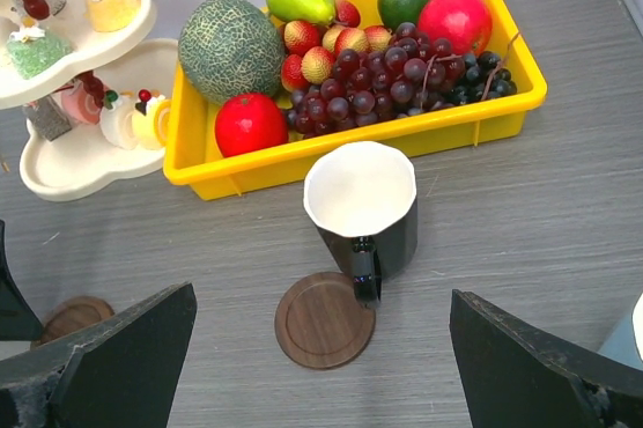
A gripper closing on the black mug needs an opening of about 73 mm.
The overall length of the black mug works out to 108 mm.
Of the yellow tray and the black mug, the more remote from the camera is the yellow tray.
